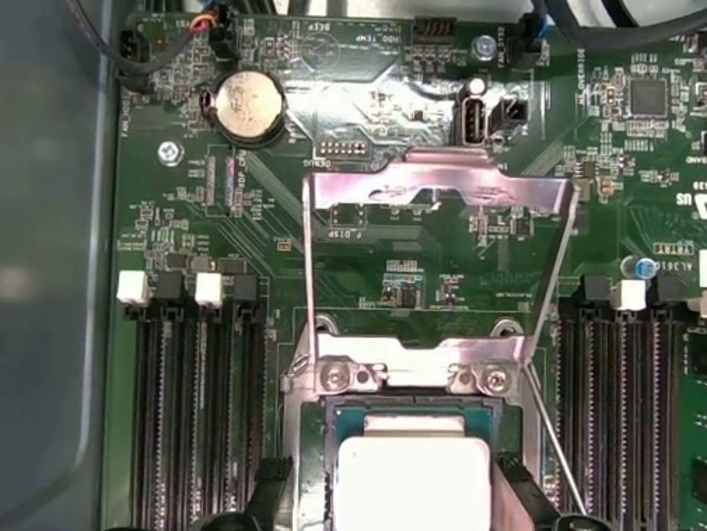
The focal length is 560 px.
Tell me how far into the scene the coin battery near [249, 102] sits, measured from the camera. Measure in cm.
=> 16.2
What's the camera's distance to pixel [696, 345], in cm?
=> 15.4
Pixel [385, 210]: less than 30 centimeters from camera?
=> Yes
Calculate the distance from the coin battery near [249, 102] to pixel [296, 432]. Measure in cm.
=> 9.7
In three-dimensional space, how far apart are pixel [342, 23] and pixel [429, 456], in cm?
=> 13.0
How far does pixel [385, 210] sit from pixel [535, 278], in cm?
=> 5.0
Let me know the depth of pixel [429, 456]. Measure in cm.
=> 15.4
